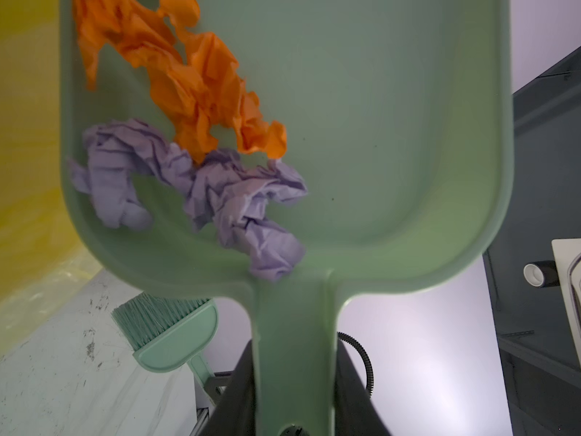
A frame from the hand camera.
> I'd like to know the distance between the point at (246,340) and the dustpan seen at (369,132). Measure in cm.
It comes to 85.0 cm.
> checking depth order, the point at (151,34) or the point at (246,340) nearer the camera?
The point at (151,34) is closer.
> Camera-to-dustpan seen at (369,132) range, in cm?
I'd estimate 9.4 cm.
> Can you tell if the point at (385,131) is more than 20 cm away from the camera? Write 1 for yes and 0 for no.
0
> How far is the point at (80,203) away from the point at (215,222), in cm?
I get 3.9 cm.
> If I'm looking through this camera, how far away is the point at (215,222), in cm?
About 8.1 cm from the camera.
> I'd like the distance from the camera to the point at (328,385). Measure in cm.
That's 7.2 cm.
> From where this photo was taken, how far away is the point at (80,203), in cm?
About 7.4 cm.
